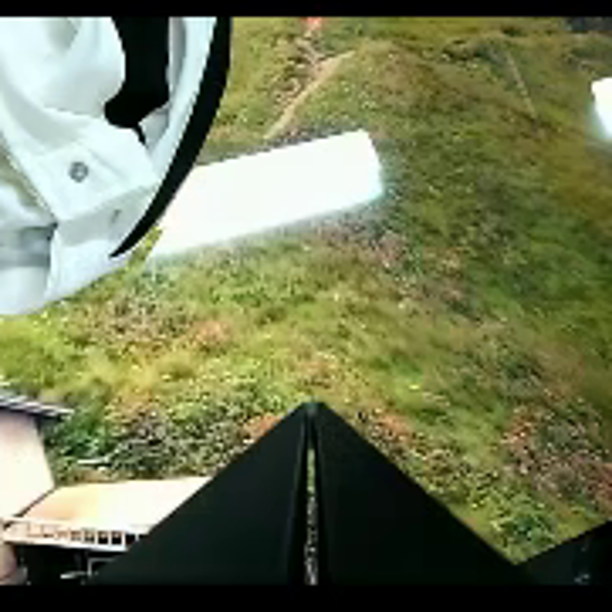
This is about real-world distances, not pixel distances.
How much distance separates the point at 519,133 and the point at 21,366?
37.8cm

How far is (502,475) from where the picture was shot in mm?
522

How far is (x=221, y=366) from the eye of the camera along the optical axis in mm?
493

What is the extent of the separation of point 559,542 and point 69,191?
37.5 cm

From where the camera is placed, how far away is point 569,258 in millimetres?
575

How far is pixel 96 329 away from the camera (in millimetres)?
480

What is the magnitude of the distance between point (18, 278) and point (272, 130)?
190 mm

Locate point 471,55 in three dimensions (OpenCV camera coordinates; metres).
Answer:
(0.121, -0.183, 0.599)

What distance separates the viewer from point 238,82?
545mm

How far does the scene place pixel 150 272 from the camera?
0.497m

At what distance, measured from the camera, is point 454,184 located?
56.7 cm

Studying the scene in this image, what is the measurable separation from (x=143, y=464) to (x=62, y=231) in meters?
0.143

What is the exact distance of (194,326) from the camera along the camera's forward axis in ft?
1.624

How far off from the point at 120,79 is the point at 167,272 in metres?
0.120

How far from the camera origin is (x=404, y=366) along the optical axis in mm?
523

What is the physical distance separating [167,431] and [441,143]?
0.275 meters

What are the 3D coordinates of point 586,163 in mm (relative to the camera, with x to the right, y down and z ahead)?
(205, -104, 600)

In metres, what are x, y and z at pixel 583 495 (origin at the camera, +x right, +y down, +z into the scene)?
(0.181, 0.124, 0.533)
